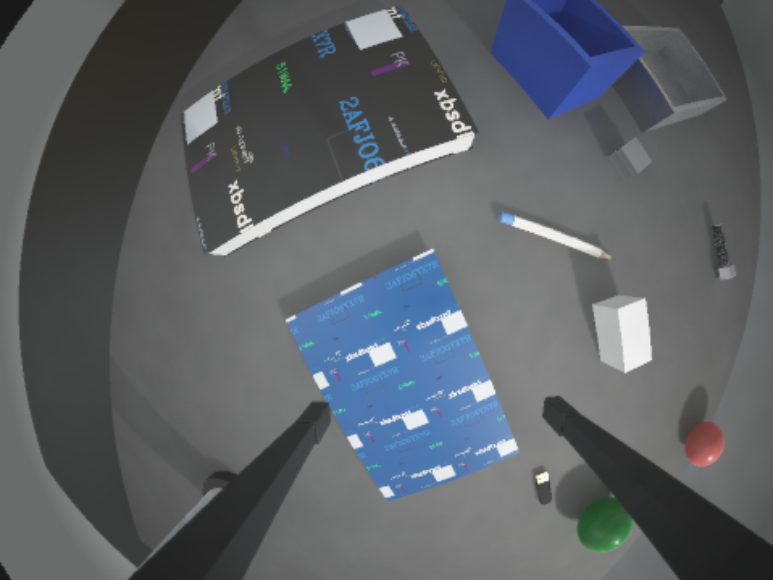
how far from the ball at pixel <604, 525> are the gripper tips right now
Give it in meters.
0.271 meters
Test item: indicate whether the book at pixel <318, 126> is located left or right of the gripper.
left
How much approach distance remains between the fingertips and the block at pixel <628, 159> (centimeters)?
9.6 centimeters
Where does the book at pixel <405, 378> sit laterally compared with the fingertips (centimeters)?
1.7 centimeters to the left
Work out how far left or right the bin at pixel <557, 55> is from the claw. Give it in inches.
3.8 inches to the right
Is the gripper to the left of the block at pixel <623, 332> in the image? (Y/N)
Y
